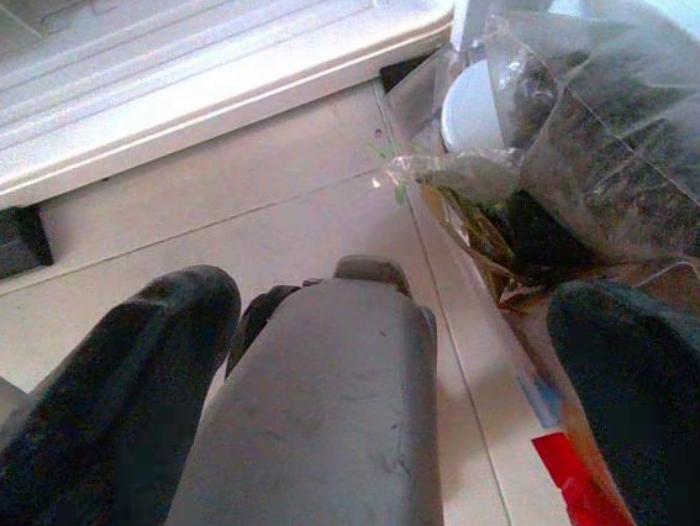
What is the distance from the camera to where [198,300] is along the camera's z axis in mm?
85

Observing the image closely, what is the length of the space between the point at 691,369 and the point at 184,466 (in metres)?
0.078

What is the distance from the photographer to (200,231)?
561mm

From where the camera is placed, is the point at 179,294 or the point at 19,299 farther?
the point at 19,299

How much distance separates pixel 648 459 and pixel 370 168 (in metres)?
0.475

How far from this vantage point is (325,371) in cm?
13.3

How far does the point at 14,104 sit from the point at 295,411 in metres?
0.504

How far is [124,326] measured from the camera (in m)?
0.070

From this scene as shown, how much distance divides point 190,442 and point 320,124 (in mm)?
487

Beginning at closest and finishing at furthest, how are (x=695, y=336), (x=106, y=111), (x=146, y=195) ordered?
(x=695, y=336) < (x=106, y=111) < (x=146, y=195)

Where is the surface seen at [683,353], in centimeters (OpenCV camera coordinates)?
(4.6, 1.2, 6.8)

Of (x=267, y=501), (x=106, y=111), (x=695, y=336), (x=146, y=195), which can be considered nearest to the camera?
(x=695, y=336)

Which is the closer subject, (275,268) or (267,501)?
(267,501)

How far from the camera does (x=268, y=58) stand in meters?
0.452

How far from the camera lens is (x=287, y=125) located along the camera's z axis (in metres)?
0.544

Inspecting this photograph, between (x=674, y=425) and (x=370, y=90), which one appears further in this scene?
(x=370, y=90)

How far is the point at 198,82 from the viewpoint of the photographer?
45.7 cm

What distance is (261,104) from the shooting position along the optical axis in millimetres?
541

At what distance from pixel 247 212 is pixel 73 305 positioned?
0.237m

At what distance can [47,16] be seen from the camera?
45.9cm

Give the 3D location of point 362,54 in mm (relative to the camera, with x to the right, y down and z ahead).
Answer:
(12, -206, 494)

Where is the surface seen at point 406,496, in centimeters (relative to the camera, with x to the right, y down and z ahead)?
(1.2, 4.9, 10.6)

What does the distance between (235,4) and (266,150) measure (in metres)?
0.151
